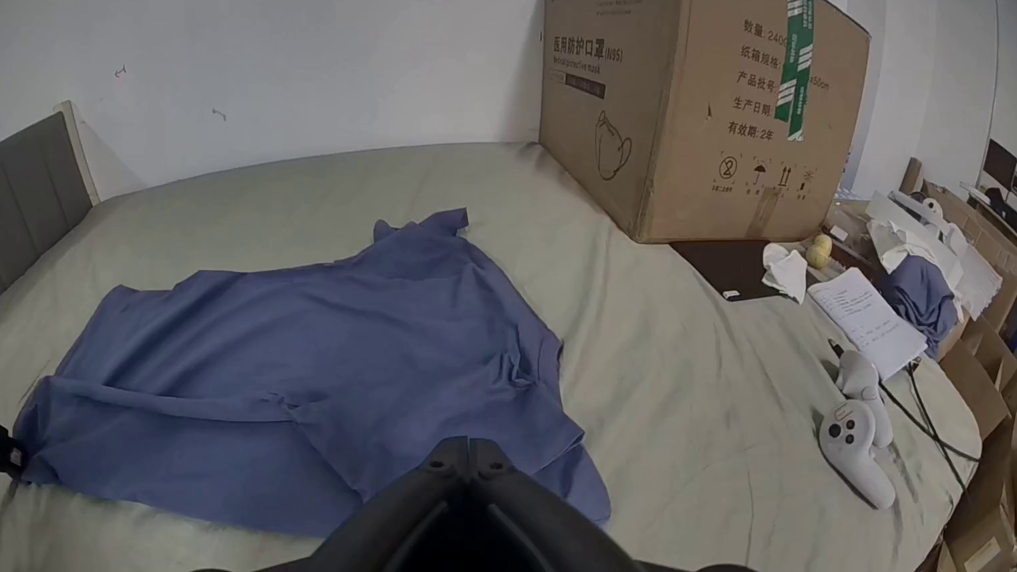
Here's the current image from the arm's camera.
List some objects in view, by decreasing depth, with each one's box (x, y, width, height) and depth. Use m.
1. crumpled white tissue: [762, 243, 45, 60]; 0.480 m
2. blue cloth garment: [15, 209, 594, 326]; 0.323 m

